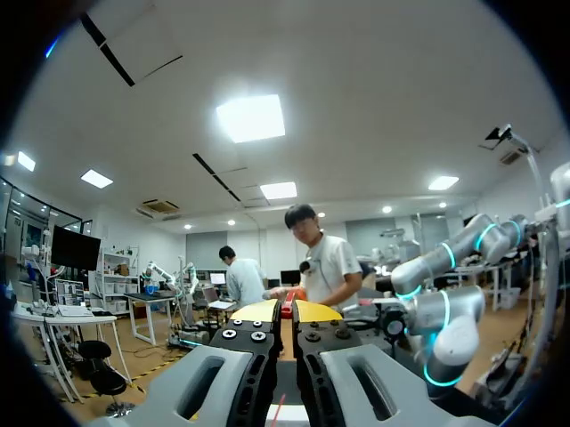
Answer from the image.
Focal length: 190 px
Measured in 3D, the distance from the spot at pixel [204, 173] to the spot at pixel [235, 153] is 69 cm.
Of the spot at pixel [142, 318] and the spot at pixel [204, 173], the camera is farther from the spot at pixel [142, 318].
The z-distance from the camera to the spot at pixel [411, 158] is 246 cm.
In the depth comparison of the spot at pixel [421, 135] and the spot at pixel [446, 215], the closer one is the spot at pixel [421, 135].
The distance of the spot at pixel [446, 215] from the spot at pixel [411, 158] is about 403 cm.
